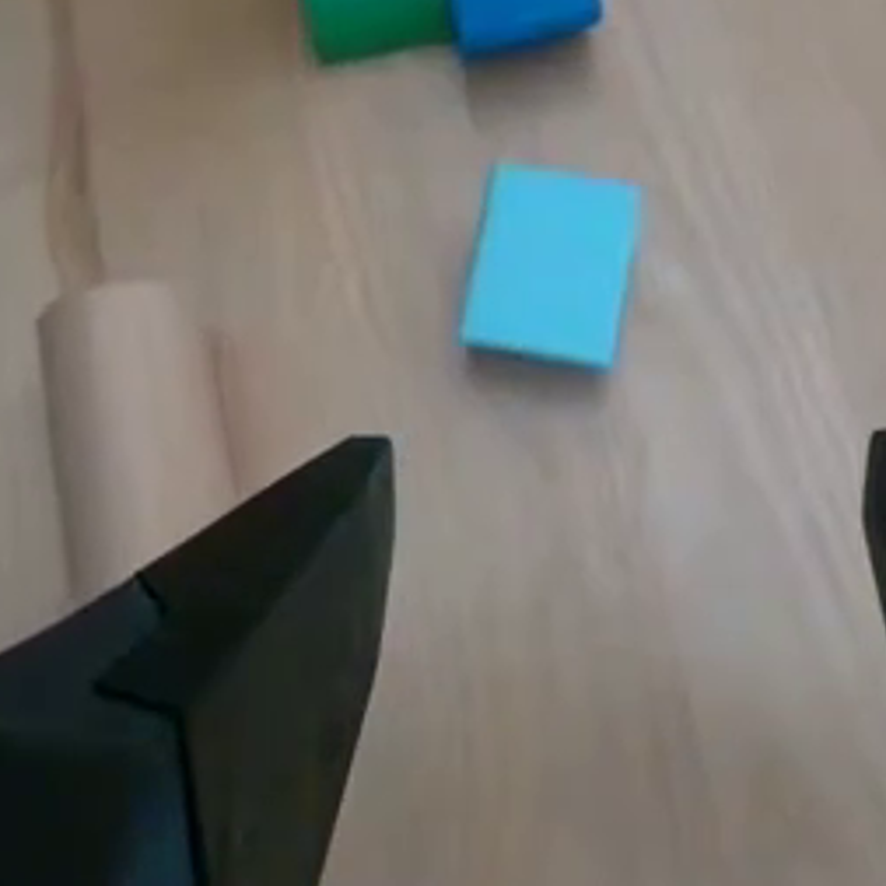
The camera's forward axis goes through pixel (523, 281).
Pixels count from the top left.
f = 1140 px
Query: What is the position of the tan cylinder expressed in the camera frame? Axes: x right, y down, z forward. Answer in mm.
Result: -70, 24, 197
